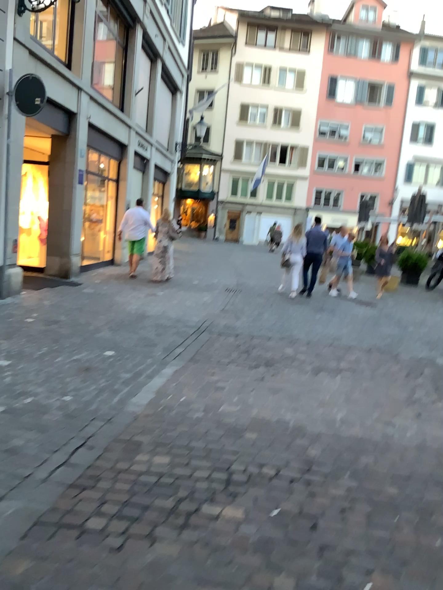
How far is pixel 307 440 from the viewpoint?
3.23m

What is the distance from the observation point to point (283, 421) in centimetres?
352

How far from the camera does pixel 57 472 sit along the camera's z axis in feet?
8.44

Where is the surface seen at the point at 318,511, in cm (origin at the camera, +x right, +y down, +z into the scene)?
(47, 108, 237)

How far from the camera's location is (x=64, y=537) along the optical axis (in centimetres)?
204

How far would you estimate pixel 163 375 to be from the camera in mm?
4379

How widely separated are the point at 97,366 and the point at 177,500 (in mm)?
2247

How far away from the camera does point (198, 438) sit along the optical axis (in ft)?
10.2

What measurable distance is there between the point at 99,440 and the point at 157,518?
2.99 feet

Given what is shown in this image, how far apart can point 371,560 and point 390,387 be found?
284 centimetres

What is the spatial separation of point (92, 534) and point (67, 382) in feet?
6.50

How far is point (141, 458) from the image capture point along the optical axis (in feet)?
9.14

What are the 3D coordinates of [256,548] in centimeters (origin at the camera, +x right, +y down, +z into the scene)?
(15, 109, 204)

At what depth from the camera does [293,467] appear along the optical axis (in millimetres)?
2811

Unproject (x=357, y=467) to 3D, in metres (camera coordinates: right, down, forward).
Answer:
(0.81, 1.06, 2.90)

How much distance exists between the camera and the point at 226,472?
2688mm
